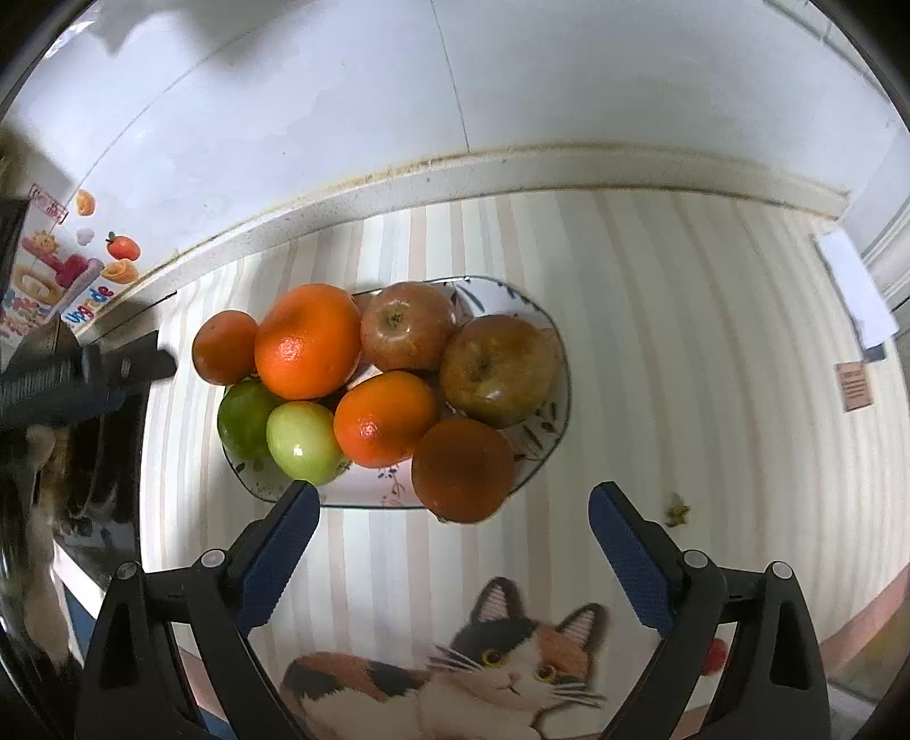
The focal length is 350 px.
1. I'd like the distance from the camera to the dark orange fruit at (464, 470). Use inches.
Around 6.4 in
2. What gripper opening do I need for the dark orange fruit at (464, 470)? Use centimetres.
Around 5.3 cm
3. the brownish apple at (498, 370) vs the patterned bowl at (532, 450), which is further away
The patterned bowl
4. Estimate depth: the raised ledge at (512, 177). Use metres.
Around 0.279 m
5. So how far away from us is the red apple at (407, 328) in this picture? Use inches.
Around 7.8 in
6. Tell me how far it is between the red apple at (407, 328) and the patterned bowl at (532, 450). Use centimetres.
Around 10.3 cm
